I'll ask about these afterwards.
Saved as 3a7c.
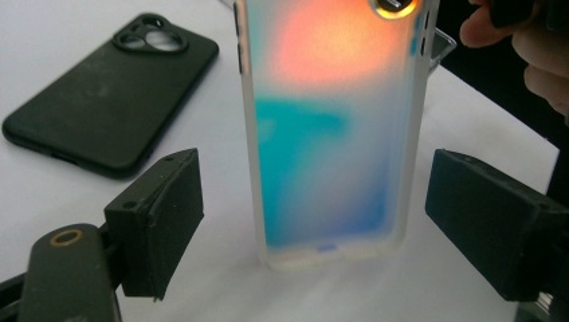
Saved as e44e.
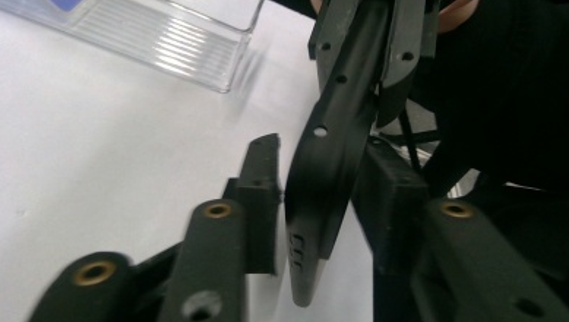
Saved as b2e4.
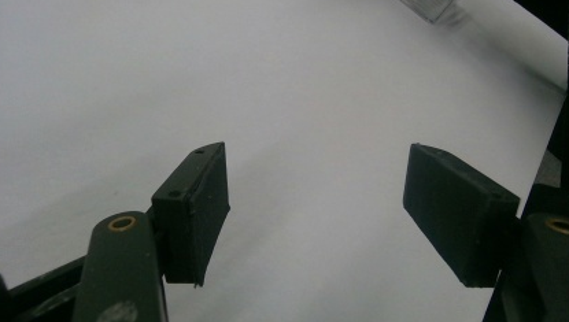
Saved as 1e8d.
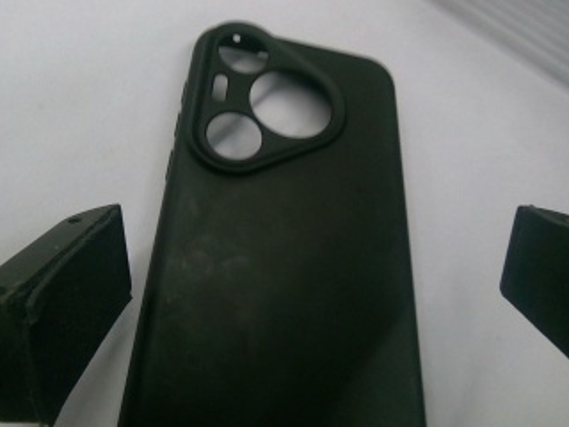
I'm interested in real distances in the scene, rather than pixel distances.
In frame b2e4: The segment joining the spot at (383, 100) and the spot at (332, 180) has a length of ten centimetres.
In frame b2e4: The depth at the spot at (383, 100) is twenty-four centimetres.
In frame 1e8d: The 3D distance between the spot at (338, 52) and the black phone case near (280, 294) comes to ten centimetres.
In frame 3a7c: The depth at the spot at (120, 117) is nineteen centimetres.
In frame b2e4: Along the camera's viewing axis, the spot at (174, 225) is seven centimetres out.
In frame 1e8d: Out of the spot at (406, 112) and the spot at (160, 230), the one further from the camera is the spot at (406, 112).
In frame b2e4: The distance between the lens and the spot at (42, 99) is sixteen centimetres.
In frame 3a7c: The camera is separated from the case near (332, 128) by twelve centimetres.
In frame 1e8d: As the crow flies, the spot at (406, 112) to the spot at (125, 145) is eleven centimetres.
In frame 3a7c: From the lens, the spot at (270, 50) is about eleven centimetres away.
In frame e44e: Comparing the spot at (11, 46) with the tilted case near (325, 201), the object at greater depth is the spot at (11, 46).
